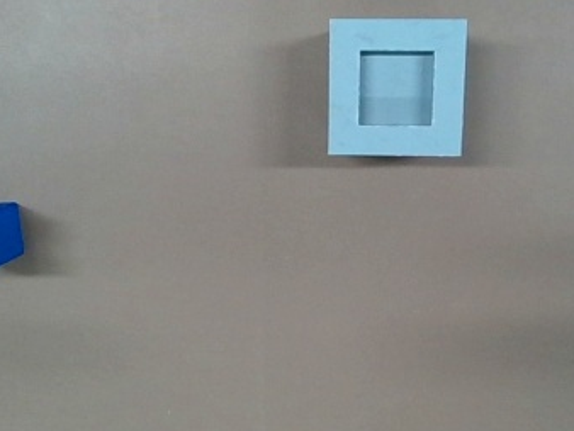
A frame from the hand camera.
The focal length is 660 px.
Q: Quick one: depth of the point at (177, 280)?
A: About 55.8 centimetres
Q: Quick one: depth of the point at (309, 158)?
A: About 52.9 centimetres
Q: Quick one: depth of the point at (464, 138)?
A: About 51.5 centimetres
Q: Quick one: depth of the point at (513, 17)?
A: About 49.6 centimetres
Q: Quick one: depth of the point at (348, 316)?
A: About 54.9 centimetres
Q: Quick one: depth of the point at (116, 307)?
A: About 56.8 centimetres
